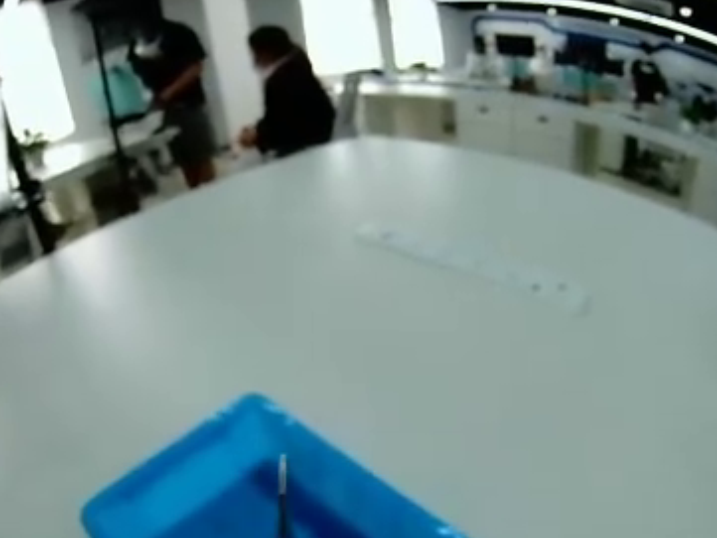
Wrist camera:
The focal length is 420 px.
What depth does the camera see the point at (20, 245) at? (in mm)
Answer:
1686 mm
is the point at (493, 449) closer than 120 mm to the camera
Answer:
no
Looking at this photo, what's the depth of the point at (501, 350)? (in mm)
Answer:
338 mm
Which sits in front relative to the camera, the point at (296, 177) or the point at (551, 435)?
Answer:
the point at (551, 435)
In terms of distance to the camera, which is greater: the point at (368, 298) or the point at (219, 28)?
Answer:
the point at (219, 28)
